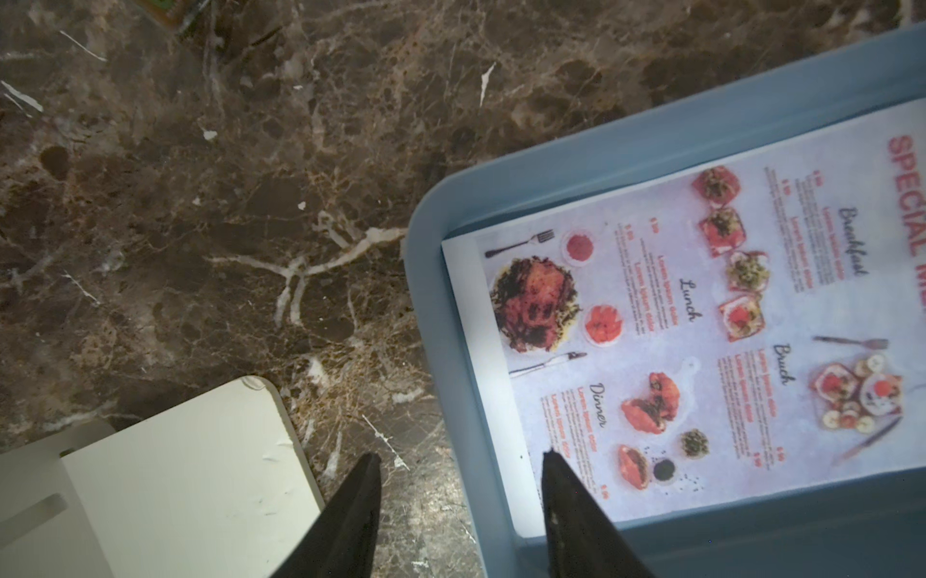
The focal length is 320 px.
Question: What's the left-right and up-down distance between where the gripper is pointing and the menu seen at (692,318) (millimetres)? Count right and down as positive.
Answer: [+102, -13]

Question: Work out how far the menu seen at (692,318) is from the camera's viewpoint. Answer in millimetres.
Answer: 141

